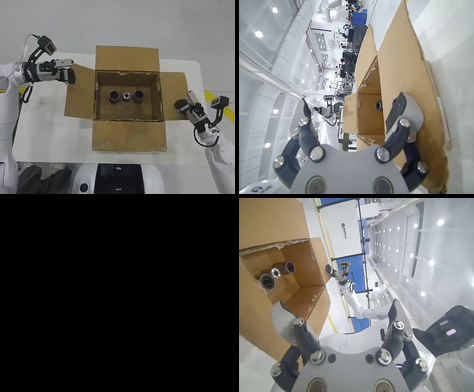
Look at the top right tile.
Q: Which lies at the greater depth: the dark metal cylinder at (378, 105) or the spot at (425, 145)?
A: The dark metal cylinder at (378, 105), I'd say.
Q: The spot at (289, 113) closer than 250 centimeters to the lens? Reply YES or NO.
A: NO.
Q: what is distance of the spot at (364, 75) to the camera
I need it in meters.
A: I'd say 0.338 meters.
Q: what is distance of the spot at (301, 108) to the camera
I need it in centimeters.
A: Maybe 9.7 centimeters.
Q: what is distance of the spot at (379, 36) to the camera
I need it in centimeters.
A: It's about 241.2 centimeters away.
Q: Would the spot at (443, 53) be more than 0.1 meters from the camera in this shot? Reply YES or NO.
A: YES.
